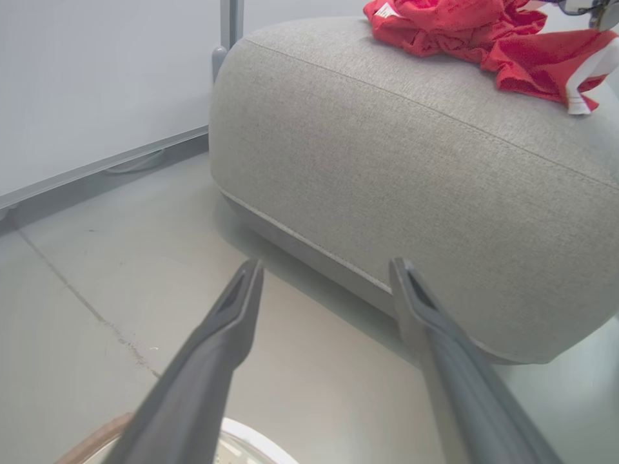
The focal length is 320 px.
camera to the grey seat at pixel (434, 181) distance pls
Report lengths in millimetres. It's about 292 millimetres away.
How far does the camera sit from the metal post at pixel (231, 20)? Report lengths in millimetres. Approximately 634 millimetres.
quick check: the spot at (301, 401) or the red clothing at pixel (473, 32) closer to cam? The red clothing at pixel (473, 32) is closer to the camera.
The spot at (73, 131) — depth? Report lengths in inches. Maybe 19.9 inches.
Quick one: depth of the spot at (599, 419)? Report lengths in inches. I'd estimate 16.6 inches.
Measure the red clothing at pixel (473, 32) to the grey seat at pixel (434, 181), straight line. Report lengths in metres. Straight line: 0.172 metres.
